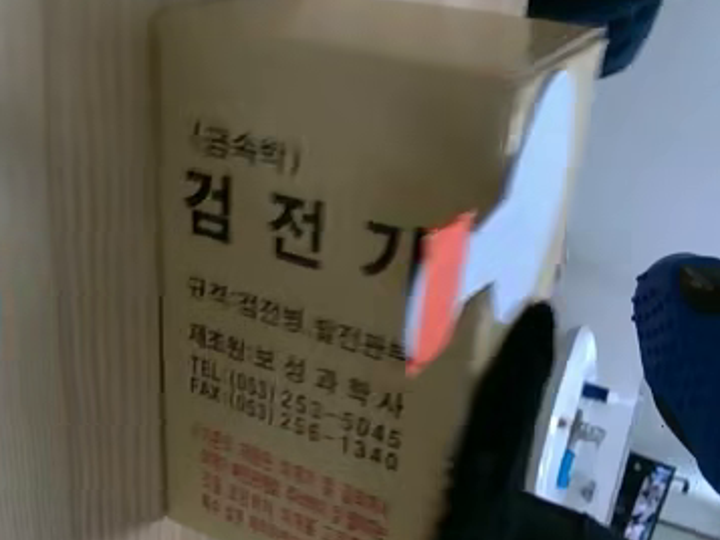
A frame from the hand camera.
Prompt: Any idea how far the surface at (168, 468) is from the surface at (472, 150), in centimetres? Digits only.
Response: 16.6

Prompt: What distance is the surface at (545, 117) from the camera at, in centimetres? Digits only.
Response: 19.7

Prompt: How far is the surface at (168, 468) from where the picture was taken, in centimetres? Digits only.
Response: 27.9

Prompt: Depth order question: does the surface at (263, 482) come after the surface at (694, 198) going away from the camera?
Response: no

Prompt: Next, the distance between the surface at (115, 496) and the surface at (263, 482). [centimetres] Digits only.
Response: 5.1

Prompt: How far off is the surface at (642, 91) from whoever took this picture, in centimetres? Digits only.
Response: 158.6

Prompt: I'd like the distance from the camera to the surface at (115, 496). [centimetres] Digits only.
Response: 26.4

